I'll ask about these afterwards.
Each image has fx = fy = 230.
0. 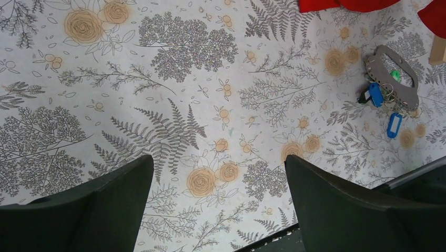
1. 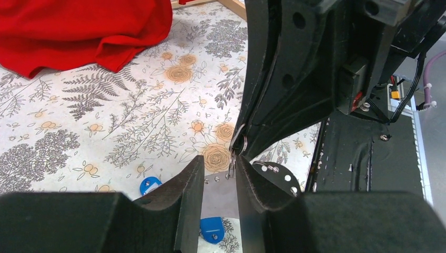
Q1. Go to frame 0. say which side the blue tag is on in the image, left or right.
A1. right

